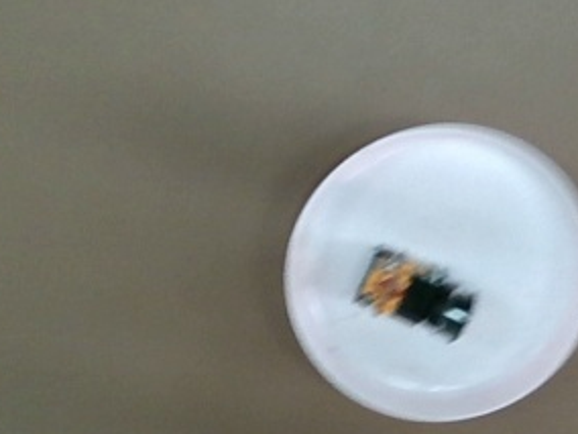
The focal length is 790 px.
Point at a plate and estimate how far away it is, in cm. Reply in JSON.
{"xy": [467, 200], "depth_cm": 46.9}
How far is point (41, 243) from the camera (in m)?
0.479
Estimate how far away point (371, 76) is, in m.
0.454
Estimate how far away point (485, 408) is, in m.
0.499
